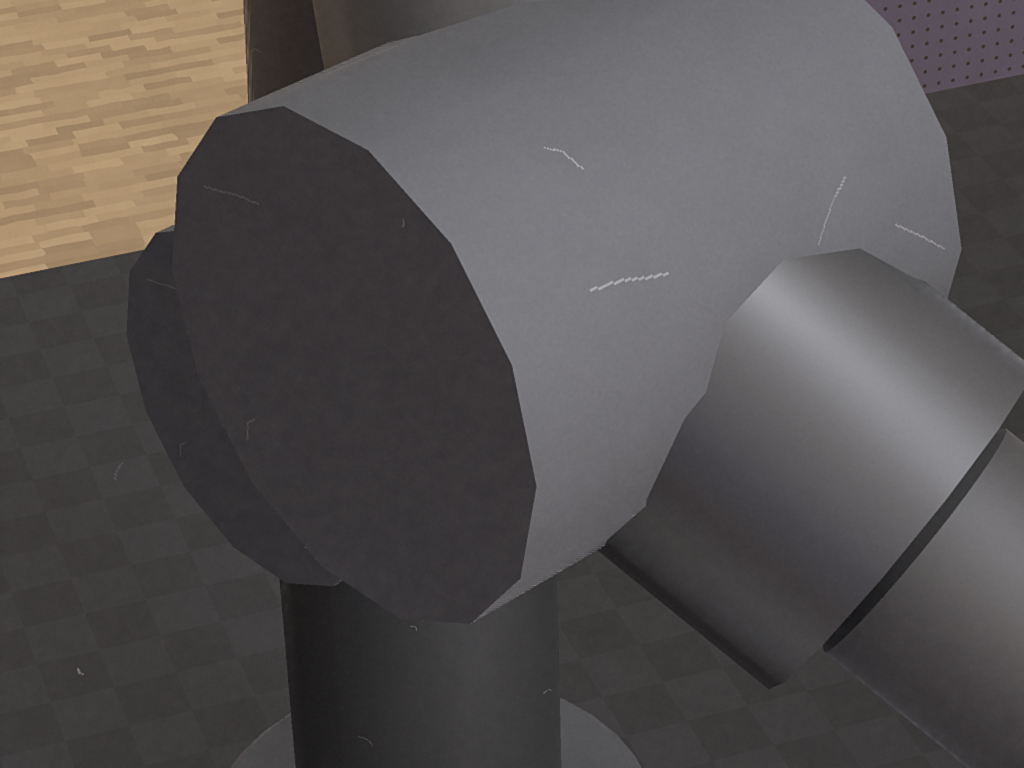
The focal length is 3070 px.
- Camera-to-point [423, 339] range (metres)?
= 0.456
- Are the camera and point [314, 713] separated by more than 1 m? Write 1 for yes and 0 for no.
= 0
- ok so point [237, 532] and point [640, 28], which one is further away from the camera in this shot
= point [237, 532]
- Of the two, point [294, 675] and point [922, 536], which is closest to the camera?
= point [922, 536]
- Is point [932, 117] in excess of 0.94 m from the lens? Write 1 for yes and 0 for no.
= 0
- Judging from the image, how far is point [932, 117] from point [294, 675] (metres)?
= 0.308
